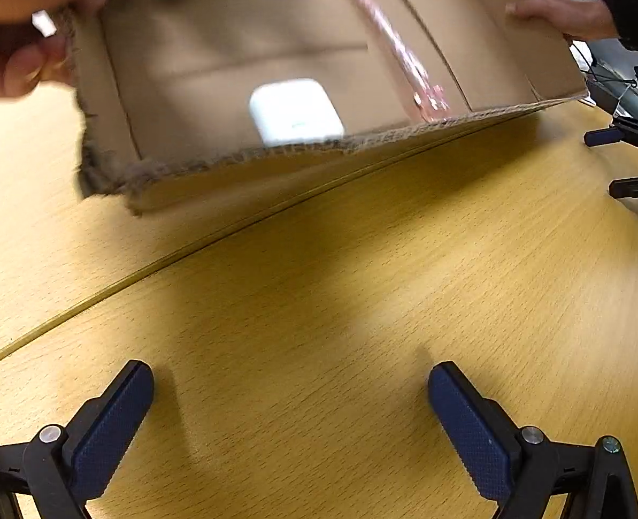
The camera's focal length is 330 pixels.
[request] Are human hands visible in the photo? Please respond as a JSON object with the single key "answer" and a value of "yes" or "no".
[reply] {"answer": "yes"}
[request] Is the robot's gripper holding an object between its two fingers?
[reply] No, there is nothing held between the gripper's two fingers.
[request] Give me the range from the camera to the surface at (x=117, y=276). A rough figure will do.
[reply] approximately 13 centimetres
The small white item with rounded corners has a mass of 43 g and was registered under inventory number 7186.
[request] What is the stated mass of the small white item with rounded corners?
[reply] 43 g
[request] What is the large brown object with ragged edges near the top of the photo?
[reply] A cardboard box
